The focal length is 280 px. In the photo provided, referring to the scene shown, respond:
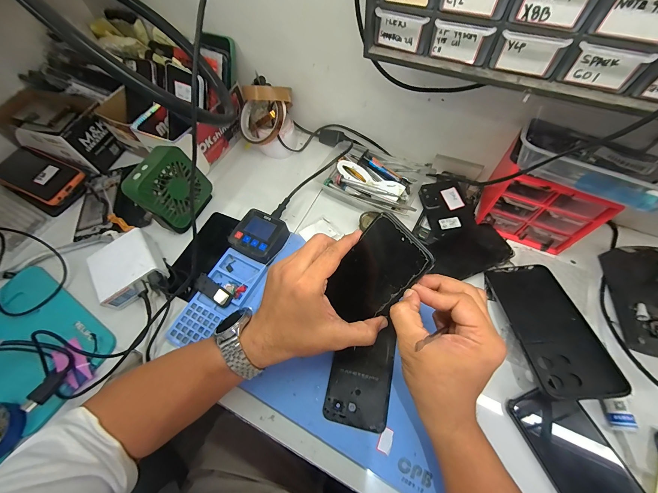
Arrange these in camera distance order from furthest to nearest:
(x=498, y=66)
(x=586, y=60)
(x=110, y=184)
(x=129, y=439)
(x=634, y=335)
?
(x=110, y=184)
(x=634, y=335)
(x=129, y=439)
(x=498, y=66)
(x=586, y=60)

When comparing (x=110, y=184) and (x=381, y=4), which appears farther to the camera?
(x=110, y=184)

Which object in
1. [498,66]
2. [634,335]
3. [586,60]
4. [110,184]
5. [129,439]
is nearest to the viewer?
[586,60]

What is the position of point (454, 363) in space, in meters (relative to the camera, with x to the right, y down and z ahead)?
(0.104, 0.097, 0.232)

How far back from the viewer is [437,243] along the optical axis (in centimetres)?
42.6

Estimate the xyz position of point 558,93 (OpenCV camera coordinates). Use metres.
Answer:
(0.196, -0.131, 0.239)

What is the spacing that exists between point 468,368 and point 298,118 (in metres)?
0.500

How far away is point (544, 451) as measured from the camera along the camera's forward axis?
1.002ft

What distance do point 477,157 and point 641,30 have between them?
0.257m

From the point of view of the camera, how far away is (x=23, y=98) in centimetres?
52.2

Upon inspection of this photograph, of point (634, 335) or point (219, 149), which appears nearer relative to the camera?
point (634, 335)

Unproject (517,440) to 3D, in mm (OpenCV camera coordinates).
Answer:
(216, 223, 321)

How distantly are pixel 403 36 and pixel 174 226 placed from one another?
39.6 centimetres

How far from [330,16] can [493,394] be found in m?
0.563

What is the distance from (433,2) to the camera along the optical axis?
0.235m

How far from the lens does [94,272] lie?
407 millimetres

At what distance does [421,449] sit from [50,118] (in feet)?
2.606

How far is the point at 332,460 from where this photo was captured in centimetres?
32.1

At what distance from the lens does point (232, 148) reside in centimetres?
55.3

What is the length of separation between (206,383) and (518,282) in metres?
0.412

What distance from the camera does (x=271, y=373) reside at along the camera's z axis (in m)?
0.355

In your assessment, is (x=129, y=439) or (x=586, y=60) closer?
(x=586, y=60)

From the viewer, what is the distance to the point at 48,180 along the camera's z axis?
1.610 ft
